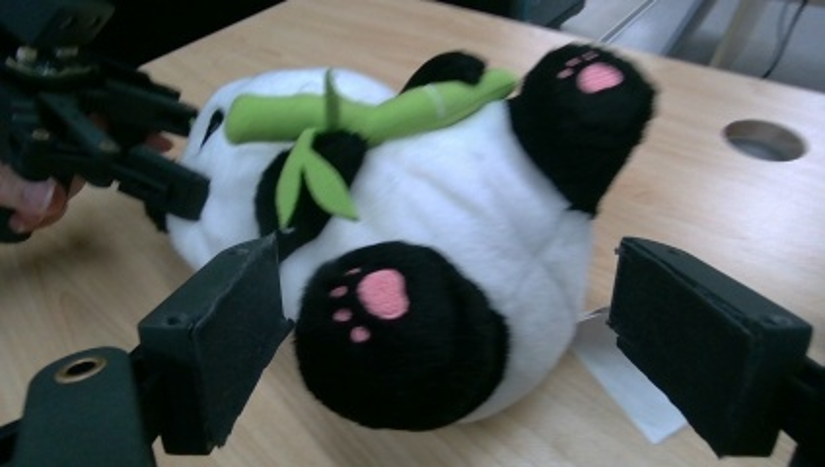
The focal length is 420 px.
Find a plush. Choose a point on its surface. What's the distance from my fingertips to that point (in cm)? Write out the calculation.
Where the fingertips would meet: pixel (444, 265), depth ≈ 11.2 cm
Plush: pixel (423, 189), depth ≈ 14.8 cm
Ahead = object depth − fingertip depth = 14.8 − 11.2 = 3.6 cm
Right of the fingertips ≈ -0.5 cm
Down from the fingertips ≈ -2.4 cm
Total distance = √(ahead² + right² + down²) = √(3.6² + (-0.5)² + (-2.4)²) = 4.4 cm
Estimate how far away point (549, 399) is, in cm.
19.5
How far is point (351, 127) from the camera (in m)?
0.15
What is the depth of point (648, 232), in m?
0.25
